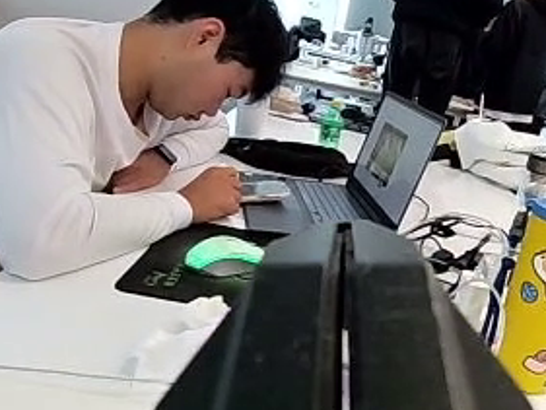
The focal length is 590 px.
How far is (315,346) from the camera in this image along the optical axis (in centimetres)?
6.5

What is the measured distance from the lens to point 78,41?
912mm

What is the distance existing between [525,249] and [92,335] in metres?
0.464

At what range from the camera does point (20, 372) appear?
0.557m

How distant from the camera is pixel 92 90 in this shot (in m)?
0.922

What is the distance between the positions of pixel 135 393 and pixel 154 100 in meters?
0.623

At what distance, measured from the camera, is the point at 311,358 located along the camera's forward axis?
2.51 inches

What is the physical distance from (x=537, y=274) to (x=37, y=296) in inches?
21.56

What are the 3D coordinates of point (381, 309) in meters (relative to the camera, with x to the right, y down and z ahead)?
(0.013, 0.012, 0.069)

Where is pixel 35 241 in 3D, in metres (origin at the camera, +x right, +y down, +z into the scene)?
(-0.272, 0.043, 0.719)

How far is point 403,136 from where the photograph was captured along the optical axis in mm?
1077

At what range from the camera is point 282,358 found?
6.4 centimetres

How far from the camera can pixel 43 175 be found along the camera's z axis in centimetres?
75.0

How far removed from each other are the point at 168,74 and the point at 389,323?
995 mm

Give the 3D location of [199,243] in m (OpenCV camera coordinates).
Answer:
(-0.099, 0.053, 0.818)

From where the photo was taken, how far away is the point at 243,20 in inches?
40.18
